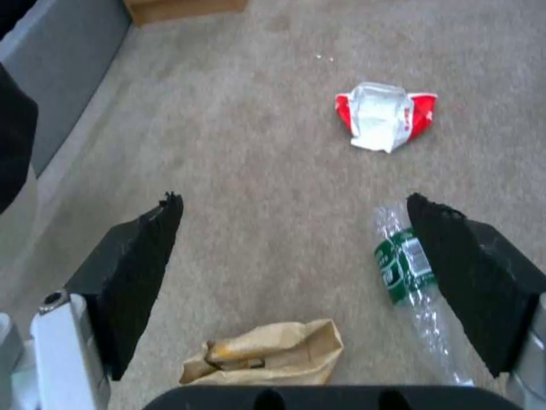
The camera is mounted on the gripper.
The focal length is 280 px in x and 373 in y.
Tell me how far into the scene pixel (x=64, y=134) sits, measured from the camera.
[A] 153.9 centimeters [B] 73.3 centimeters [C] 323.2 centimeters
[B] 73.3 centimeters
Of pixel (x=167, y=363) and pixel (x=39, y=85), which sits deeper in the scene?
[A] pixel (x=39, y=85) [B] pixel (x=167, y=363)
[A] pixel (x=39, y=85)
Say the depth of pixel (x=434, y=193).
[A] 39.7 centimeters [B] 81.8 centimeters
[A] 39.7 centimeters
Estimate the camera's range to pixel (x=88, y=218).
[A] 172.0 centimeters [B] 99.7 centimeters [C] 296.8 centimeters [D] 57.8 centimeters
[D] 57.8 centimeters
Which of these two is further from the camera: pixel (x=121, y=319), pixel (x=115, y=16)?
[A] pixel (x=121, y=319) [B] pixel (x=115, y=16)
[B] pixel (x=115, y=16)
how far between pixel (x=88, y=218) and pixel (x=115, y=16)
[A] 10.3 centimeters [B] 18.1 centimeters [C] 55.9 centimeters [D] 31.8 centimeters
[C] 55.9 centimeters
